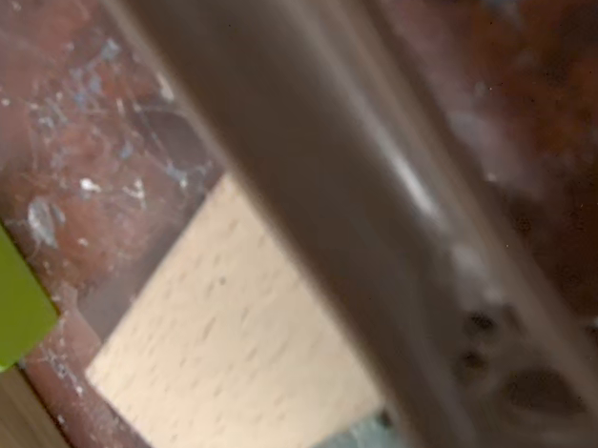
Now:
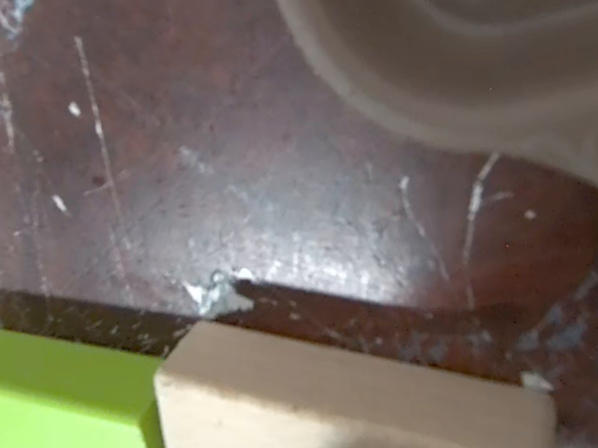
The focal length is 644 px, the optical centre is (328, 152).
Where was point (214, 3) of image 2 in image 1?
out of view
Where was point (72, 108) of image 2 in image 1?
out of view
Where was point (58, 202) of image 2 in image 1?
out of view
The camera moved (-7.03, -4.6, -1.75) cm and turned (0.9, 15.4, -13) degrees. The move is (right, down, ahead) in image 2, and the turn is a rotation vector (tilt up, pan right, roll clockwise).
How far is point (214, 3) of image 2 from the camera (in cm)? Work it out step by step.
In image 1: out of view, so can't triangulate
Depth by eye ≈ 9.1 cm
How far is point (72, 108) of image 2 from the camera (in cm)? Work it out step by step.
In image 1: out of view, so can't triangulate
Depth by eye ≈ 10.7 cm
